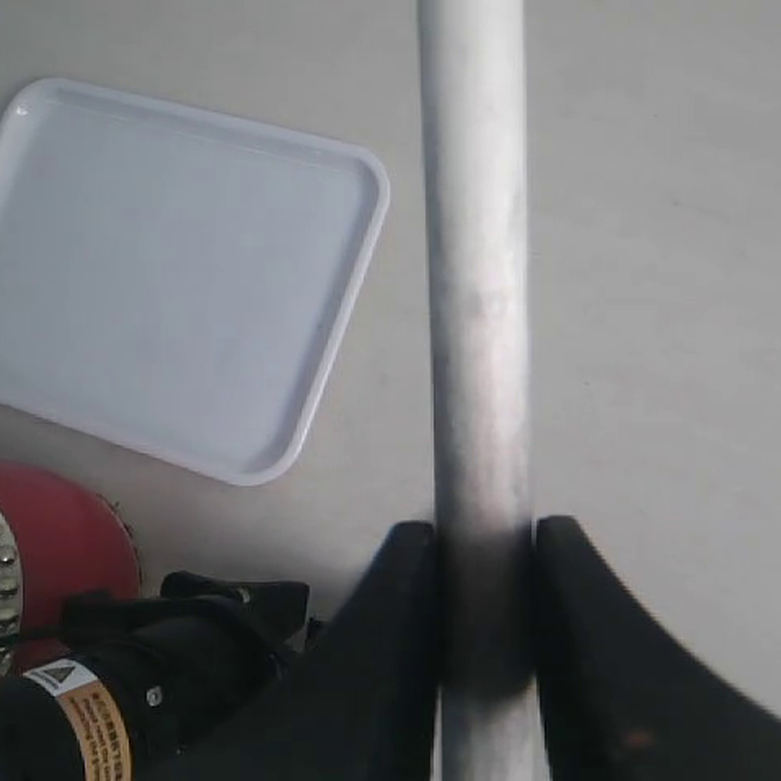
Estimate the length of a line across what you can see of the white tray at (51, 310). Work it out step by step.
True span ~ 20.1 cm
Opposite edges: (94, 435), (208, 112)
Span in the image = sqrt((208 - 94)**2 + (435 - 112)**2) = 343 px
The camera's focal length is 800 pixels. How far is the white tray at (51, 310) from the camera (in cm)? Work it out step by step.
Depth = focal length * true span / span in the image = 800 * 20.1 / 343 = 46.9 cm
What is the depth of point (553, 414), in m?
0.407
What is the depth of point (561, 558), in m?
0.101
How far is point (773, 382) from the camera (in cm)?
38.9
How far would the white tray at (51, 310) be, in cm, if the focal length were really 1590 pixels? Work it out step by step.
Depth = focal length * true span / span in the image = 1590 * 20.1 / 343 = 93.2 cm
